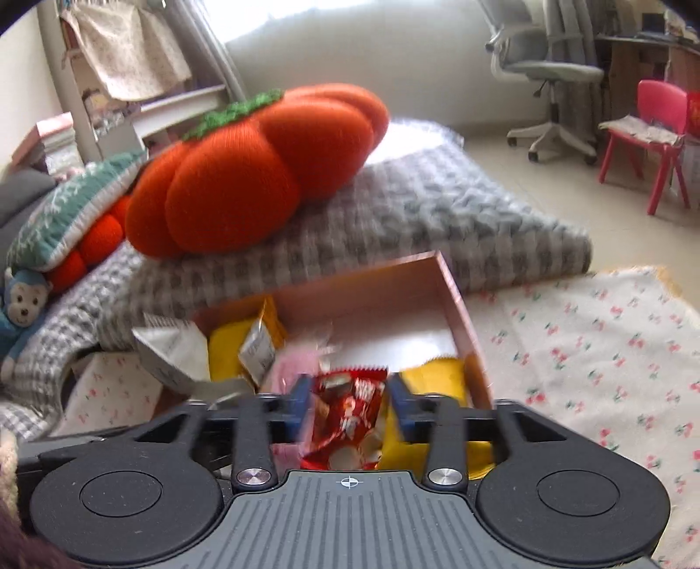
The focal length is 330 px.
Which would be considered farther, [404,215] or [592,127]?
[592,127]

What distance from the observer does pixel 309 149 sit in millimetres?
281

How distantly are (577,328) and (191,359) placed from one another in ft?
1.03

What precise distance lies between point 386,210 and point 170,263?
0.27 metres

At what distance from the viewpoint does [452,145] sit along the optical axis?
0.47 m

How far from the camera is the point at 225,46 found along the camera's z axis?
1454mm

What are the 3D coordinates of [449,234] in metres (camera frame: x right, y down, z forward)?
(0.092, -0.063, 0.289)

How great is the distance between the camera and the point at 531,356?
0.23 meters

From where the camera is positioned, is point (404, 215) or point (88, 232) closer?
point (404, 215)

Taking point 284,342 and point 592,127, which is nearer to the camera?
point 284,342

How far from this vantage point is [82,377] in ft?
1.11

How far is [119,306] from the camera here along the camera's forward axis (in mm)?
355

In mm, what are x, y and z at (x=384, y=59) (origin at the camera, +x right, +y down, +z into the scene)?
(197, -1424, 1520)

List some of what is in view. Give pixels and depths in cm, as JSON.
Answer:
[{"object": "pink cardboard box", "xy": [455, 302], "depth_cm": 22.7}, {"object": "heaped yellow wrappers", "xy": [438, 381], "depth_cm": 18.7}]

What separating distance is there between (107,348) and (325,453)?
39.8 cm

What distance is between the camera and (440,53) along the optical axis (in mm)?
1457

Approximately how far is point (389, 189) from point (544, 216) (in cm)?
17.3

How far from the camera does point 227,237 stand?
0.29 metres
